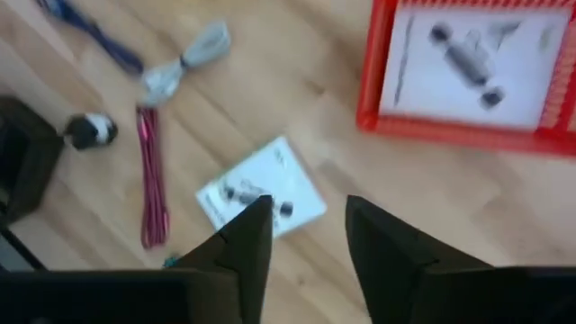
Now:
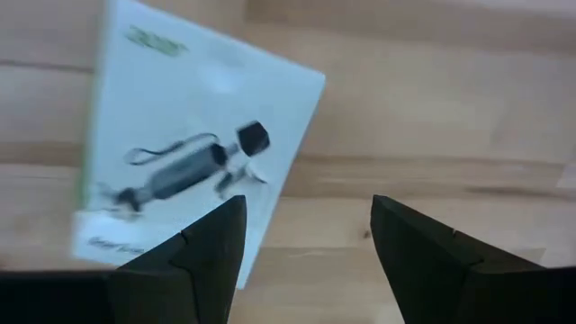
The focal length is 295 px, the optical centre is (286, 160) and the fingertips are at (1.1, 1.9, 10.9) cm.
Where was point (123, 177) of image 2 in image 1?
[234, 184]
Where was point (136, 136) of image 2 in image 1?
[250, 176]
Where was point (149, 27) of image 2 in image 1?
[282, 153]
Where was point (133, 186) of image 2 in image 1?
[235, 189]
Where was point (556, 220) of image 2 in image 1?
out of view
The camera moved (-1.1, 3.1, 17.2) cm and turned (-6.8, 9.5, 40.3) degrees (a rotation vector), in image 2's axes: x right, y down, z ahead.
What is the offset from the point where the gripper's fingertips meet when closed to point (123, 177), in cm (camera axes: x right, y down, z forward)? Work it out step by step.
Same point in image 1: (234, 184)
Lens distortion: small
Without the rotation = (234, 184) rotated by (6.8, -9.5, -40.3) degrees = (204, 198)
Shift in x = 204 - 123 = 81 px
Pixels from centre = 204 - 286 = -82 px
Depth = (focal length * move right - pixels from centre * move ahead) / shift = (295 * (-1.1) - (-82) * 17.2) / 81 = (-324.5 - (-1410.4)) / 81 = 1085.9 / 81 = 13.4 cm
Right of the camera = (x - centre x) * depth / focal length = (123 - 286) * 13.4 / 295 = -7.4 cm
Down from the camera = (y - centre y) * depth / focal length = (177 - 160) * 13.4 / 295 = 0.8 cm
Offset = (right, down, depth) - fingertips = (-7.4, 0.8, 13.4) - (1.1, 1.9, 10.9) = (-8.5, -1.1, 2.5) cm
Between the fingers? no
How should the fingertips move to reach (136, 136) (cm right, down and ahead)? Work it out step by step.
Same point in image 1: (250, 176)
Lens distortion: small
Without the rotation = (250, 176) rotated by (6.8, -9.5, -40.3) degrees = (211, 181)
Shift in x = 211 - 136 = 75 px
Pixels from centre = 211 - 286 = -75 px
Depth = (focal length * move right - pixels from centre * move ahead) / shift = (295 * (-1.1) - (-75) * 17.2) / 75 = (-324.5 - (-1290)) / 75 = 965.5 / 75 = 12.9 cm
Right of the camera = (x - centre x) * depth / focal length = (136 - 286) * 12.9 / 295 = -6.6 cm
Down from the camera = (y - centre y) * depth / focal length = (136 - 160) * 12.9 / 295 = -1.0 cm
Offset = (right, down, depth) - fingertips = (-6.6, -1.0, 12.9) - (1.1, 1.9, 10.9) = (-7.7, -2.9, 2.0) cm
Between the fingers? no
